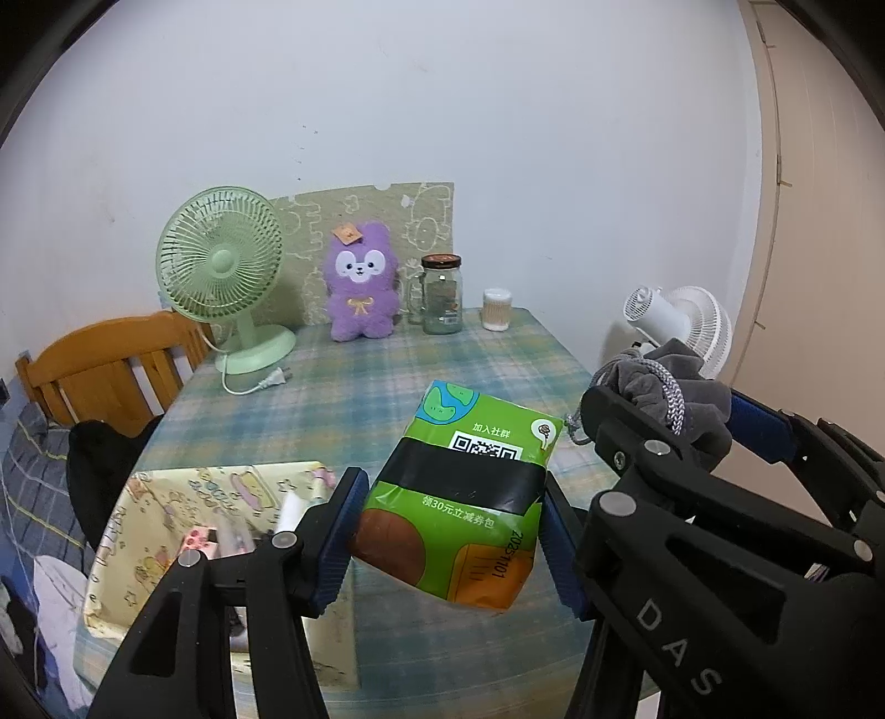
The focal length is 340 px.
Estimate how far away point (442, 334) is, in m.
0.637
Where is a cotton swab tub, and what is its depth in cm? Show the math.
Position in the image: (496, 309)
Opposite edges: (493, 330), (499, 288)
Size in the image = sqrt((499 - 493)^2 + (330 - 288)^2) = 42 px
Physical size ≈ 8.4 cm
Distance from the camera = focal length * physical size / size in the image = 340 * 8.4 / 42 = 68.0 cm
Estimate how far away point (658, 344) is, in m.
0.681
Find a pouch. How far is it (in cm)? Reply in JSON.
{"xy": [671, 396], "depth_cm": 9.8}
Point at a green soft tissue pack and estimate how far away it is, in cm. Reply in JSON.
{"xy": [464, 498], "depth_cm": 9.9}
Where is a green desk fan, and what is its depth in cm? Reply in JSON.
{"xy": [227, 276], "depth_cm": 40.7}
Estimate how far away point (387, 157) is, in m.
0.538
